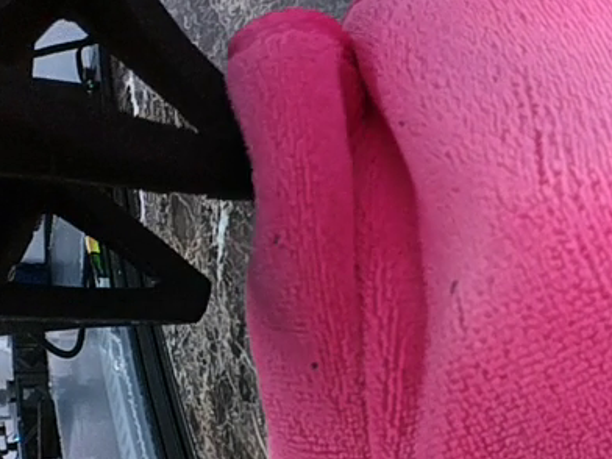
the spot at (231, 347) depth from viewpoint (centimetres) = 18.6
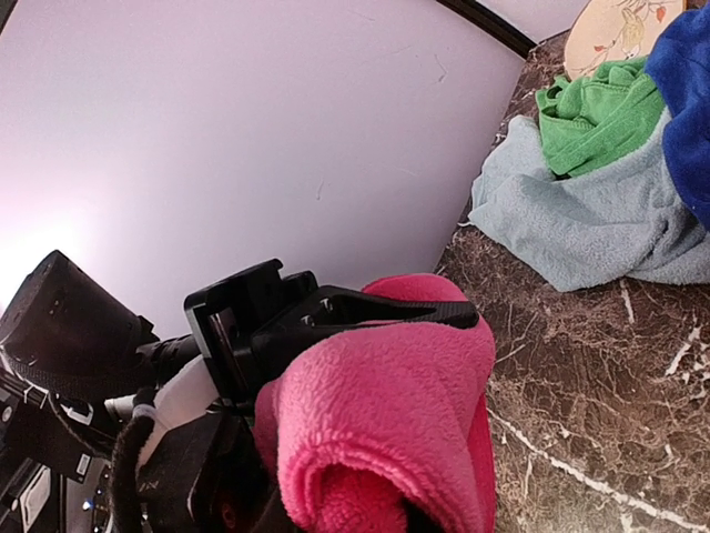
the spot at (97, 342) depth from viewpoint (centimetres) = 14.8
